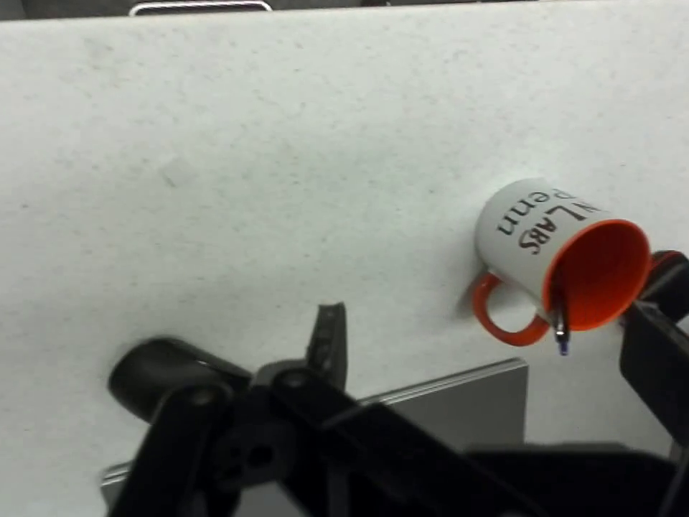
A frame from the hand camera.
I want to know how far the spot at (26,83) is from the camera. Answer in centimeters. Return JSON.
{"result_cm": 30.8}
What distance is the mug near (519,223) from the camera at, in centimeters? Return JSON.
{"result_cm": 36.9}
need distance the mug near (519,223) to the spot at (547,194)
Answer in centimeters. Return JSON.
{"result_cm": 3.5}
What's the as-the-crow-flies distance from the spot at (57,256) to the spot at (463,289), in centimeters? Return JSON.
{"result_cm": 29.8}
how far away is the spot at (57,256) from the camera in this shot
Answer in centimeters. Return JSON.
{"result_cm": 34.8}
